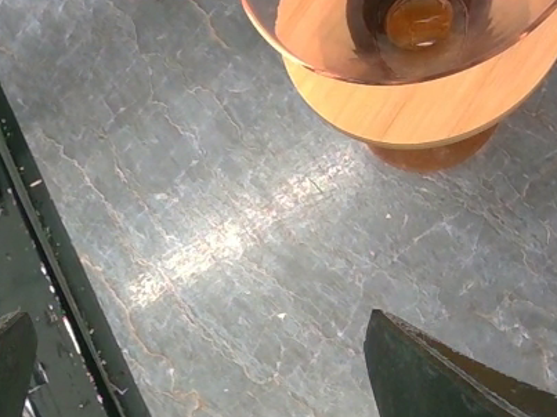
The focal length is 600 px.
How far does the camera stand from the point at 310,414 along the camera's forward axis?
394 millimetres

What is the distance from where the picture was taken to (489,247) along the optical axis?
38.1 centimetres

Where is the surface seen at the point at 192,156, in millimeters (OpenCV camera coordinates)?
(-64, -38, 442)

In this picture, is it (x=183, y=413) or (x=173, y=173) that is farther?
(x=173, y=173)

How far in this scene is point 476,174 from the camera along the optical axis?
0.39 meters

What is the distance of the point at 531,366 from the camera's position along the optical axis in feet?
1.20

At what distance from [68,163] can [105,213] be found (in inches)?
2.18

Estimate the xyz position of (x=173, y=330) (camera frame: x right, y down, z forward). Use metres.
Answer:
(-0.077, 0.090, 0.427)

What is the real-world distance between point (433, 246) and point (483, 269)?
32 mm

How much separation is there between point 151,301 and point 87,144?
13.8 centimetres

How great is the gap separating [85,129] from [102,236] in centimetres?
9.0

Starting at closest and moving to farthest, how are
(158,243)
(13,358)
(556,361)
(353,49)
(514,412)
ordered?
(514,412), (13,358), (353,49), (556,361), (158,243)

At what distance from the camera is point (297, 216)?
415 mm

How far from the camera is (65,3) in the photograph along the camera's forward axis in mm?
491

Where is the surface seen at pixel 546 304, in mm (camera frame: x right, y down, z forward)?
(157, 58, 368)

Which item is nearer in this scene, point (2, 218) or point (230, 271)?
point (230, 271)

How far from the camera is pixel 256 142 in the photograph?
0.43m

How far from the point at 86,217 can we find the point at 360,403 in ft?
0.82

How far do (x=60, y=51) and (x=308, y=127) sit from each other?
0.735 ft

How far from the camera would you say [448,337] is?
1.245 ft

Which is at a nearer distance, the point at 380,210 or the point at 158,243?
the point at 380,210

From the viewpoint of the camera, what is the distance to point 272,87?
17.01 inches

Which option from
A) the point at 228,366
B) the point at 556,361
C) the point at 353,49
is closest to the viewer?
the point at 353,49
